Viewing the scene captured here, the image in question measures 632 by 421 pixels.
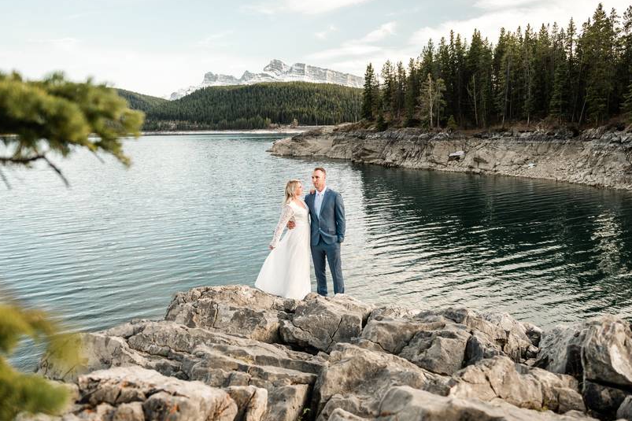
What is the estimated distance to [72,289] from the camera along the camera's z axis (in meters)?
18.8

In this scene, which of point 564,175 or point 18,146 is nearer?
point 18,146

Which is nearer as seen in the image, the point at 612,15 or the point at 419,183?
the point at 419,183

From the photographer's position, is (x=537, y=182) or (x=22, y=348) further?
(x=537, y=182)

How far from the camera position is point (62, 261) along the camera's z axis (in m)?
22.7

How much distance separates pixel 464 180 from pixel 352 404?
53.4 meters

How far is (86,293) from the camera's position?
18.4 m

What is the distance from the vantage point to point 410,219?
34.2 m

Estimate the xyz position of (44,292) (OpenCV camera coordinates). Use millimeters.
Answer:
(-11583, 3481, 18707)

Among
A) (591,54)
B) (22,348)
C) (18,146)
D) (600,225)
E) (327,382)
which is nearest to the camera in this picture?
(18,146)

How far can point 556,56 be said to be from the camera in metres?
75.6

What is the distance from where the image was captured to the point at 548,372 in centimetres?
785

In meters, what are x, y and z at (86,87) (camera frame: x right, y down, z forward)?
(-1.66, -0.89, 3.13)

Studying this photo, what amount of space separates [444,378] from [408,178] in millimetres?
54270

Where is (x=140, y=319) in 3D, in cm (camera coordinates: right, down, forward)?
(-493, 307, 1236)

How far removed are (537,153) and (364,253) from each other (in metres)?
46.3

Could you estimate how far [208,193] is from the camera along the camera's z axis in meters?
47.1

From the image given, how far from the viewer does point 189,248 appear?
25350mm

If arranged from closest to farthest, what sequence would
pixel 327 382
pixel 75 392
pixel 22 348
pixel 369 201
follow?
pixel 75 392 → pixel 327 382 → pixel 22 348 → pixel 369 201

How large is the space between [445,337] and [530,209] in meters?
31.4

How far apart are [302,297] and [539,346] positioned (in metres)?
6.42

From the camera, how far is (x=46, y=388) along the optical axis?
306 centimetres

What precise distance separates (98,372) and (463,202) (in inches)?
1540
